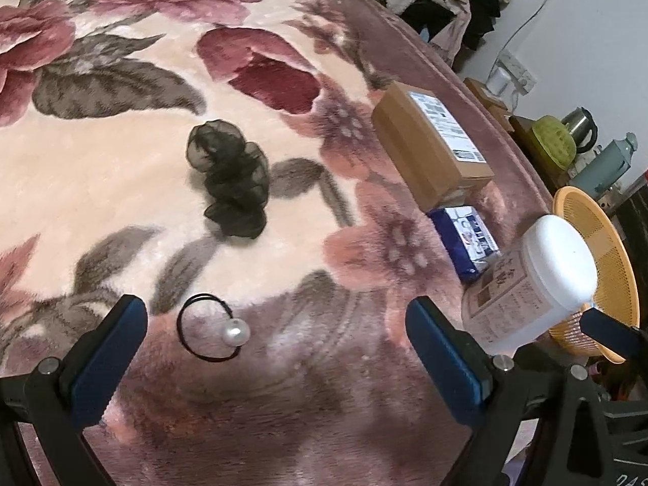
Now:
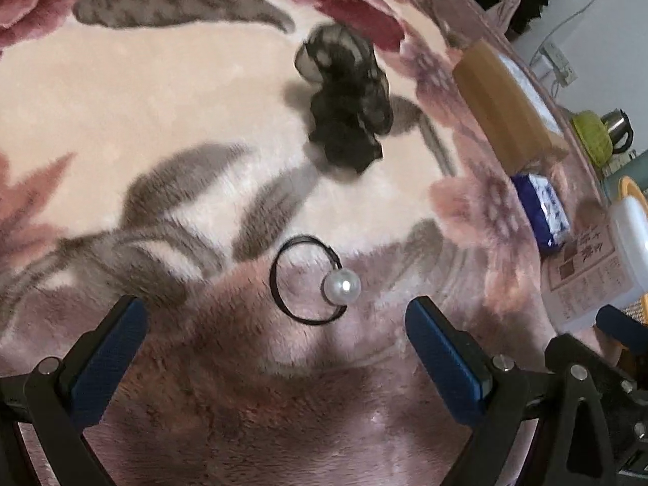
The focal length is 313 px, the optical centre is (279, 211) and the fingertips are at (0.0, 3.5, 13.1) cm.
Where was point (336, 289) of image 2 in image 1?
[228, 334]
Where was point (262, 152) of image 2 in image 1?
[169, 230]
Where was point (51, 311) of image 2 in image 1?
[30, 352]
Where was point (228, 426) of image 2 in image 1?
[156, 436]
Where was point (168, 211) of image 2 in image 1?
[103, 280]
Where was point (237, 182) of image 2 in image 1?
[151, 256]
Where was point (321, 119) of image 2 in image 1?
[216, 198]
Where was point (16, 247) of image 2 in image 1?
[4, 307]
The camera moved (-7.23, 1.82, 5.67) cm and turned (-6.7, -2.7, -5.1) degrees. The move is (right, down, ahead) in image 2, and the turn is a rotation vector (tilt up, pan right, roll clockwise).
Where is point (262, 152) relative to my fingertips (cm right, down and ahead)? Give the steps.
In image 1: (169, 230)
Lens distortion: too large to triangulate
Estimated depth ~ 21.3 cm
Right of the camera = (x - centre x) * depth / focal length = (262 - 279) * 21.3 / 313 = -1.2 cm
Down from the camera = (y - centre y) * depth / focal length = (152 - 211) * 21.3 / 313 = -4.0 cm
Offset = (right, down, depth) - fingertips = (-1.2, -4.0, 21.3) - (0.0, 3.5, 13.1) = (-1.2, -7.5, 8.2) cm
Between the fingers? no
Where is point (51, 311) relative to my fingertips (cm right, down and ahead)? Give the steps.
In image 1: (30, 352)
Lens distortion: too large to triangulate
Estimated depth ~ 14.1 cm
Right of the camera ~ -13.4 cm
Down from the camera ~ 5.9 cm
Offset = (right, down, depth) - fingertips = (-13.4, 5.9, 14.1) - (0.0, 3.5, 13.1) = (-13.4, 2.4, 1.0) cm
Between the fingers? no
